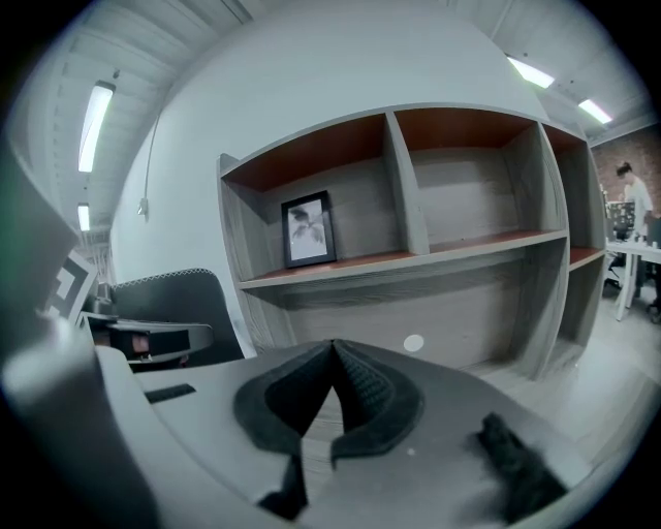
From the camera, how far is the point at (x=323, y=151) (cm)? Looks like 24.4 cm.
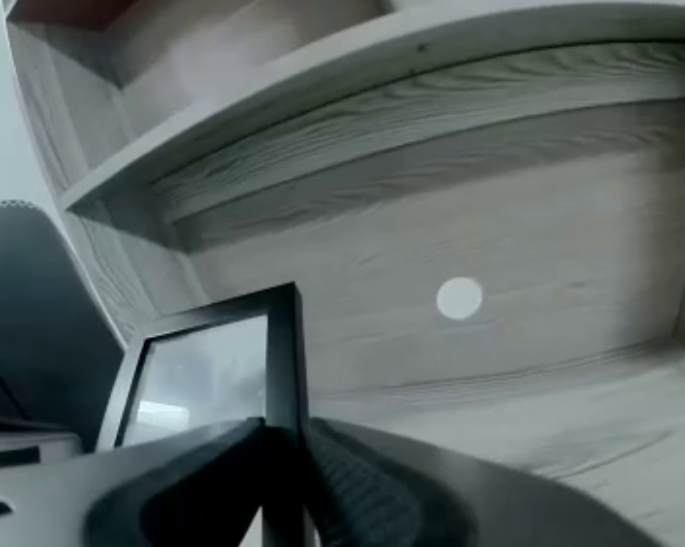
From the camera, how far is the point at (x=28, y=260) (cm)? Looks like 22.3 cm.
